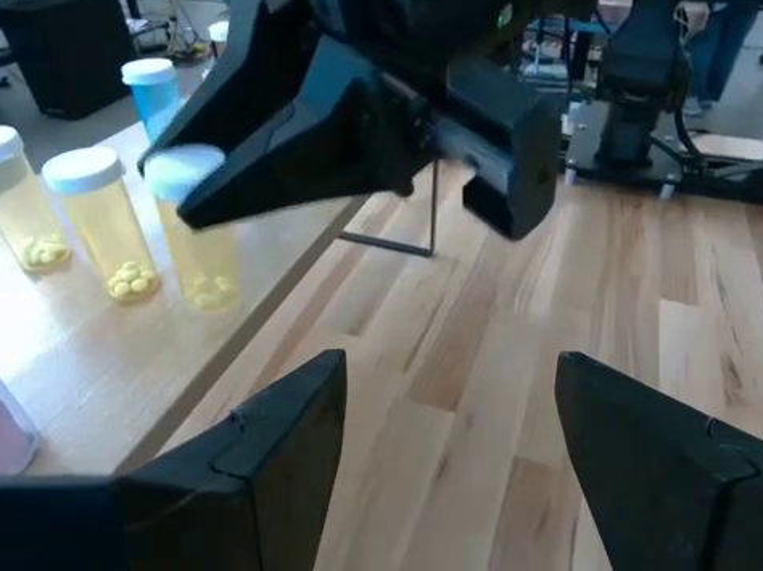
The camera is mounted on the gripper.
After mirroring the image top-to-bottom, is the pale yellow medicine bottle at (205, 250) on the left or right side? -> left
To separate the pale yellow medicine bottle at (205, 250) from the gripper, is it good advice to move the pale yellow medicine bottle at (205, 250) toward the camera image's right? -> no
